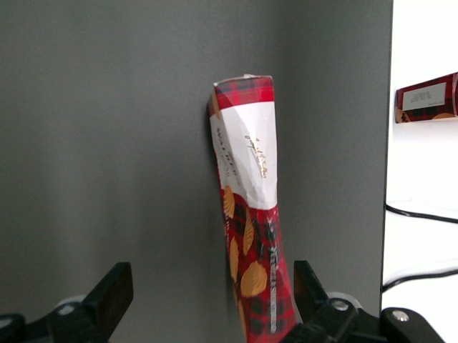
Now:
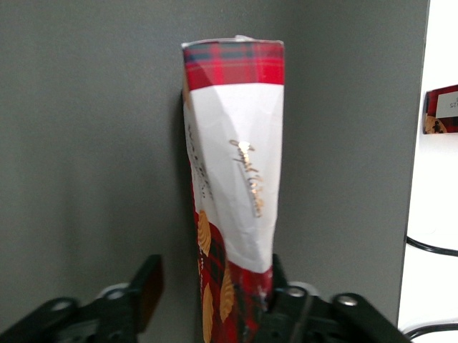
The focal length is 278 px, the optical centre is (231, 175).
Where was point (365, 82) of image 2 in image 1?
[344, 87]
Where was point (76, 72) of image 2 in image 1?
[135, 96]
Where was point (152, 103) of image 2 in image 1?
[187, 114]
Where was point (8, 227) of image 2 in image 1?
[95, 204]
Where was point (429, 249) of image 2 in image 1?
[406, 214]
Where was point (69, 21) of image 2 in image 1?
[130, 61]
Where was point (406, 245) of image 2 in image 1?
[386, 211]
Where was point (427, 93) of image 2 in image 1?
[397, 91]
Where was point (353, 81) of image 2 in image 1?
[334, 87]
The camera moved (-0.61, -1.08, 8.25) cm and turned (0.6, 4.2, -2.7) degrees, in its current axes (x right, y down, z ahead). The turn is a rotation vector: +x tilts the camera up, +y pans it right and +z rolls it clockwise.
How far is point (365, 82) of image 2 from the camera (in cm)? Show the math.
In image 1: (344, 87)
Lens distortion: small
With the camera's turn undone = (344, 87) rotated by (-0.6, -4.2, 2.7) degrees = (324, 97)
Parallax in x = 324 − 365 = -41 px
Pixels from centre = 324 − 231 = 93 px
Depth = (focal length × move right − pixels from centre × move ahead) ÷ parallax = (278 × (-0.61) − 93 × 8.25) ÷ (-41) = (-169.58 − 767.25) ÷ (-41) = -936.83 ÷ (-41) = 22.8 cm
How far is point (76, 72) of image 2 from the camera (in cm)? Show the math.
In image 1: (135, 96)
Lens distortion: small
With the camera's turn undone = (135, 96) rotated by (-0.6, -4.2, 2.7) degrees = (116, 92)
Parallax in x = 116 − 76 = 40 px
Pixels from centre = 116 − 231 = -115 px
Depth = (focal length × move right − pixels from centre × move ahead) ÷ parallax = (278 × (-0.61) − (-115) × 8.25) ÷ 40 = (-169.58 − (-948.75)) ÷ 40 = 779.17 ÷ 40 = 19.5 cm
